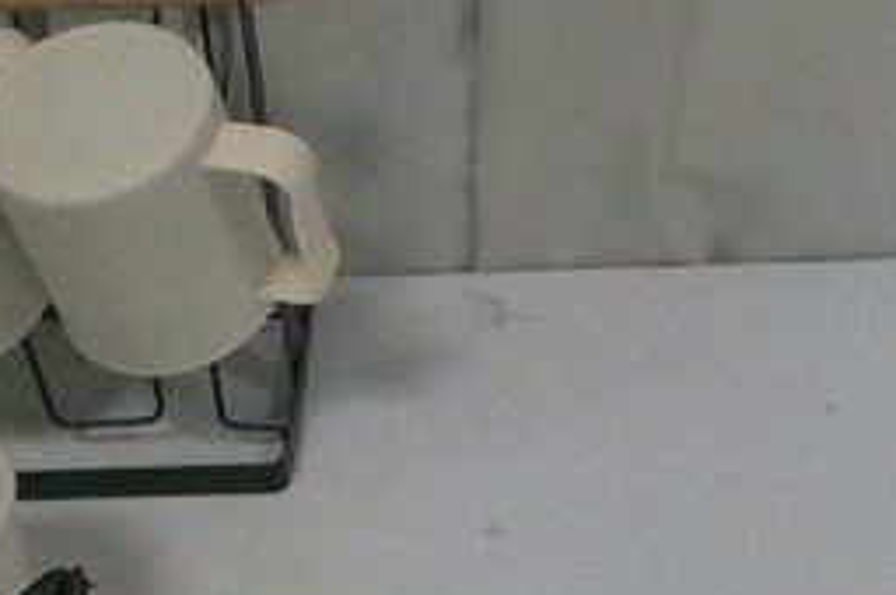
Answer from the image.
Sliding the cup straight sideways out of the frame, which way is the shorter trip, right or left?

Left

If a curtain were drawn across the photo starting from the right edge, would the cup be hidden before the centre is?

No

